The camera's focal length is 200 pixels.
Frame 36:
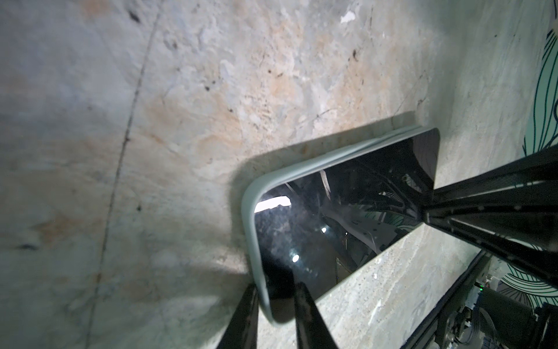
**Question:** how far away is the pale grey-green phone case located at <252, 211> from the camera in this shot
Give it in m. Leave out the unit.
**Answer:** 0.077

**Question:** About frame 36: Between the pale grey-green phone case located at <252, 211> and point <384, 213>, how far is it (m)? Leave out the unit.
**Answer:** 0.093

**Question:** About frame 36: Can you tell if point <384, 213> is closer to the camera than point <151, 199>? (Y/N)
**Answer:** N.

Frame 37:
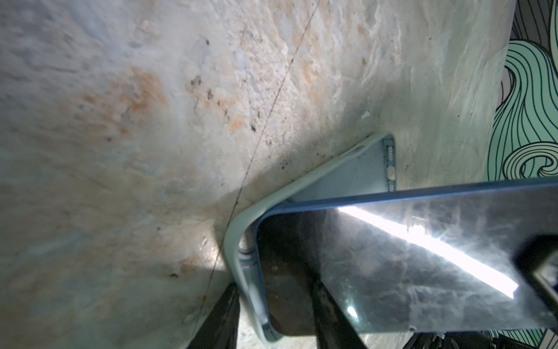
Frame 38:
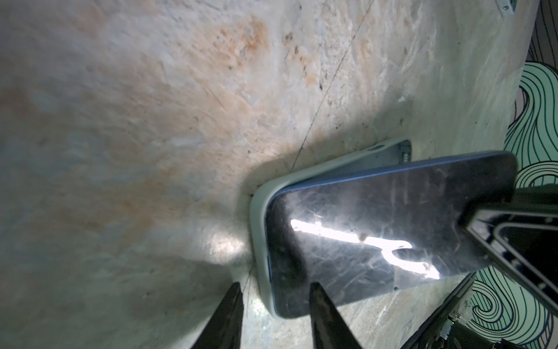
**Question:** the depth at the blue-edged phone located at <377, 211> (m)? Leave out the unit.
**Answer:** 0.103

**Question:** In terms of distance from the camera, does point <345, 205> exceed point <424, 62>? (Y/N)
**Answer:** N.

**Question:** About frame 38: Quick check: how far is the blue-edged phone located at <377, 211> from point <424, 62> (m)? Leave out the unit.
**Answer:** 0.153

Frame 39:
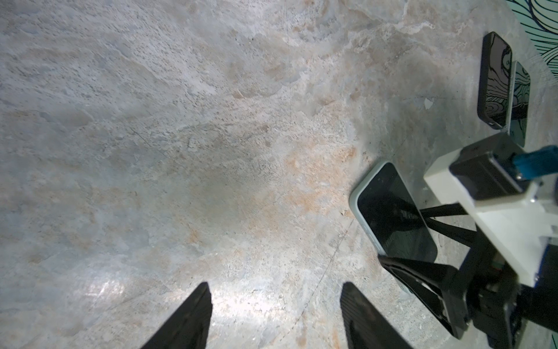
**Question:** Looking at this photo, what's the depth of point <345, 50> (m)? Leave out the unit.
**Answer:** 0.218

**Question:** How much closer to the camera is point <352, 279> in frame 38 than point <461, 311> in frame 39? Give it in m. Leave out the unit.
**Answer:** 0.038

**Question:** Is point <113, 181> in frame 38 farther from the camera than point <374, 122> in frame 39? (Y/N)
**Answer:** N.

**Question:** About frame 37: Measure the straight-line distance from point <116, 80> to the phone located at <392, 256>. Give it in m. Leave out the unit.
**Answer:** 0.122

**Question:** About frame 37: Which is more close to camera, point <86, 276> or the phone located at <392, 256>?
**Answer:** point <86, 276>

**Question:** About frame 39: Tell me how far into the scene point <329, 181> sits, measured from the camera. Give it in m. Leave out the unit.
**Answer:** 0.204

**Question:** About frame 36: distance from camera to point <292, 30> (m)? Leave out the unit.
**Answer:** 0.084

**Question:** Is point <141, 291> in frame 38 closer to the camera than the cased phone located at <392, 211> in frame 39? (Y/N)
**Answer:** Y.

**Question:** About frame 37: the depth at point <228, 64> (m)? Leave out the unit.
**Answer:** 0.081

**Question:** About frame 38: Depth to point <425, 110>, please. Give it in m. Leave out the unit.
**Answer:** 0.189

